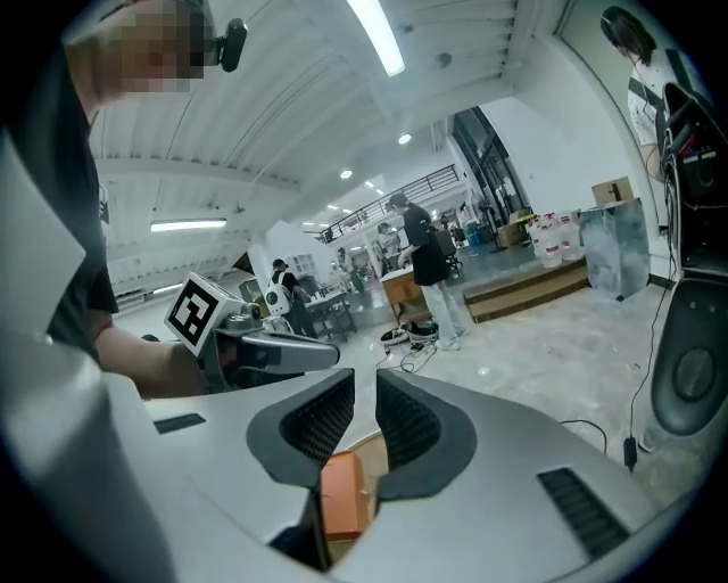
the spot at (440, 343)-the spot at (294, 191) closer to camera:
the spot at (440, 343)
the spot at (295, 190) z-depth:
2.69m
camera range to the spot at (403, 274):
2.19m
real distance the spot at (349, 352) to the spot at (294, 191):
2.81m
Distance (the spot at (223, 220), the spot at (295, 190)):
1.31m
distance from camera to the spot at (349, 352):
2.34m
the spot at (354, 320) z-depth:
3.15m
